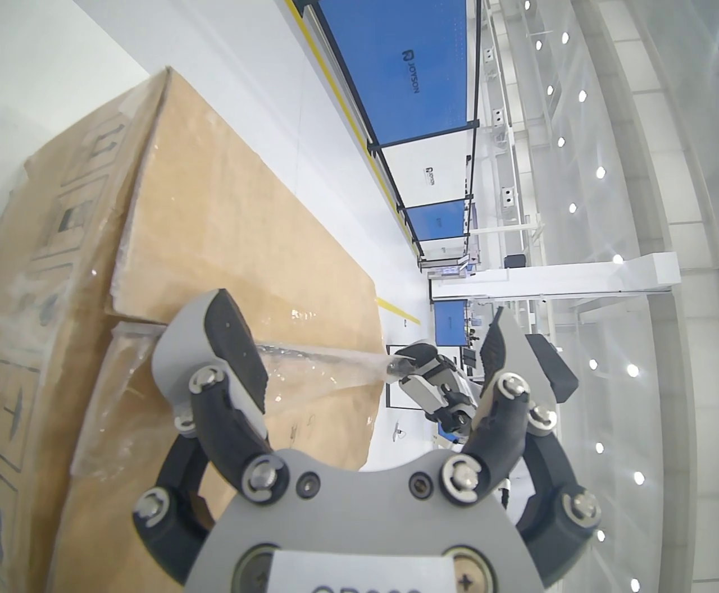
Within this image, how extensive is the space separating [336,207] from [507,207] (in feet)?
17.095

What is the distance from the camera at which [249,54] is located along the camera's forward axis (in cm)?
116.9

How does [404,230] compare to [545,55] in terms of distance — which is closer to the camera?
[404,230]

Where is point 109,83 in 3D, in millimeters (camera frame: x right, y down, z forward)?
(-230, -192, 217)

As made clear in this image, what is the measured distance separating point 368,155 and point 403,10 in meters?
1.171

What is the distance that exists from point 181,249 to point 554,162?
742.0 cm

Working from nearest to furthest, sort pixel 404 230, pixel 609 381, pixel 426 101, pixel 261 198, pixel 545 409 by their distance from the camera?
pixel 545 409, pixel 261 198, pixel 426 101, pixel 404 230, pixel 609 381

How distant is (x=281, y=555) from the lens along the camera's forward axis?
48mm

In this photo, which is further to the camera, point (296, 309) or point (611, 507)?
point (611, 507)

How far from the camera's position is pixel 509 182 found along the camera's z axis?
5.754m

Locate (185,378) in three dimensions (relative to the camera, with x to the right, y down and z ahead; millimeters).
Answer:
(-55, 25, 79)

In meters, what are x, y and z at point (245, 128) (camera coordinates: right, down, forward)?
(-0.535, -0.757, 1.172)

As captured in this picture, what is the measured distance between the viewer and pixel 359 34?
1.702 m

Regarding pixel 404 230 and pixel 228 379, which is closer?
pixel 228 379

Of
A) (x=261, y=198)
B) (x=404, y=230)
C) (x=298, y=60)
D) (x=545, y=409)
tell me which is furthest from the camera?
(x=404, y=230)

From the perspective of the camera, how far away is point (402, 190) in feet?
11.091

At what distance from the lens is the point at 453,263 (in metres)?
5.182

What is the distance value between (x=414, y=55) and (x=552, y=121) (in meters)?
5.483

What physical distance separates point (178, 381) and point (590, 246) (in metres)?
6.798

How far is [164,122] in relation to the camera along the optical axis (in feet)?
0.356

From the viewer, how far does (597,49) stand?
13.706ft

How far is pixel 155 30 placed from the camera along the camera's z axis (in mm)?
775

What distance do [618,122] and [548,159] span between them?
4.736 ft
